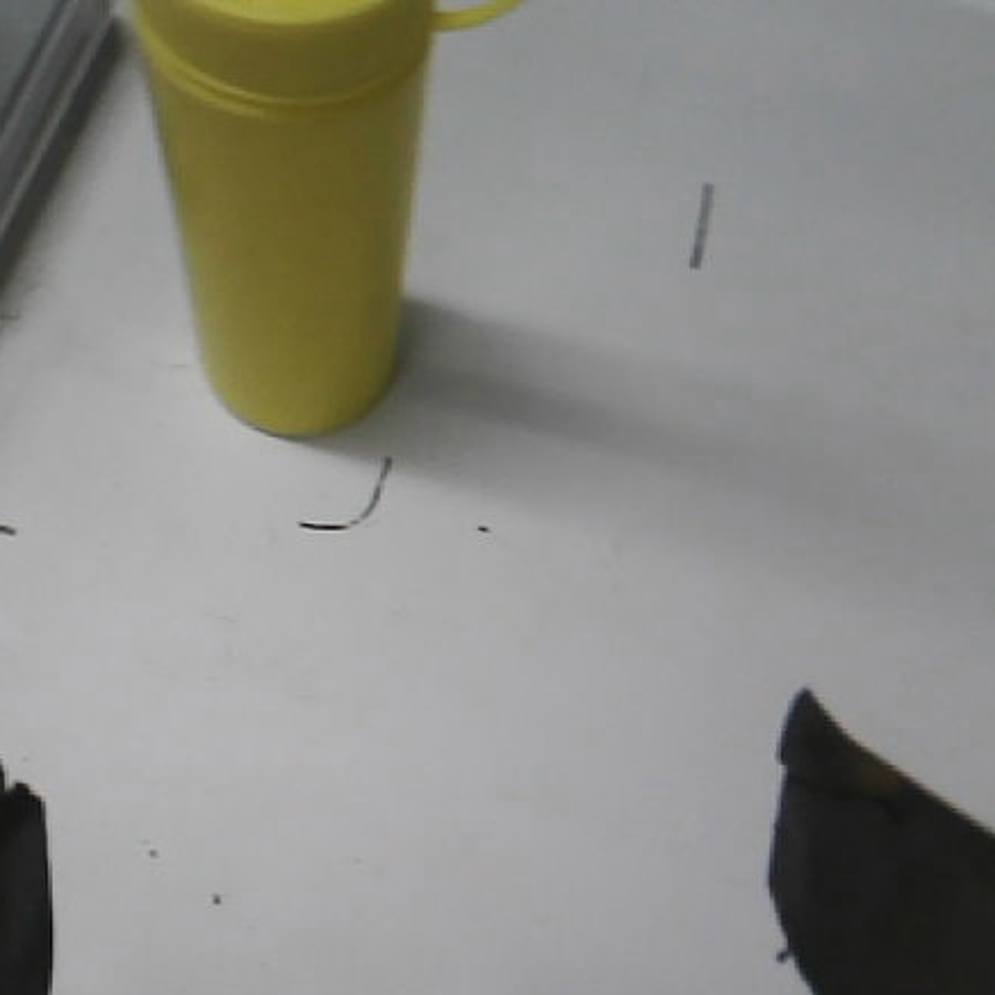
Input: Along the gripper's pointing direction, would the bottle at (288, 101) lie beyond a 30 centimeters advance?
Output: No.
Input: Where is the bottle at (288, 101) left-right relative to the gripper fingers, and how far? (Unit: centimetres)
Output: Laterally, the bottle at (288, 101) lies away from the gripper tips by 2.2 centimeters left.
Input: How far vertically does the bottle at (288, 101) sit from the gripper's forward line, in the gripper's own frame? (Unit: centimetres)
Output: The vertical component of the bottle at (288, 101)'s offset from the gripper axis, in the wrist image, is 7.0 centimeters up.
